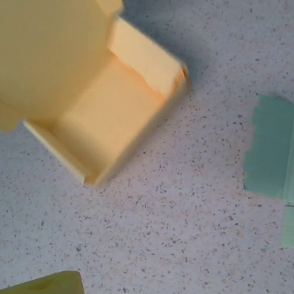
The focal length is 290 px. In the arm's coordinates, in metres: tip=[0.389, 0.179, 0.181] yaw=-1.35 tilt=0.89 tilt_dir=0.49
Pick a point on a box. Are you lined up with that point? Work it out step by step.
Box: pixel (66, 87)
Where the gripper would land if it went straight down: (252, 290)
Offset right in the picture ~ -0.188 m
Offset up in the picture ~ 0.224 m
Picture right, in the arm's axes = (cos(yaw), sin(yaw)) = (cos(-1.35), sin(-1.35)) = (0.219, -0.976)
Picture up, in the arm's axes = (-sin(yaw), cos(yaw)) = (0.976, 0.219)
Move = offset right * picture right + offset up * picture up = -0.188 * (0.219, -0.976) + 0.224 * (0.976, 0.219) = (0.177, 0.233) m
Target = tip + move = (0.389, 0.179) + (0.177, 0.233) = (0.566, 0.412) m
Length of the move = sqrt(0.177**2 + 0.233**2) = 0.293 m
Lined up (within 0.02 m)? 0.293 >= 0.02, so no
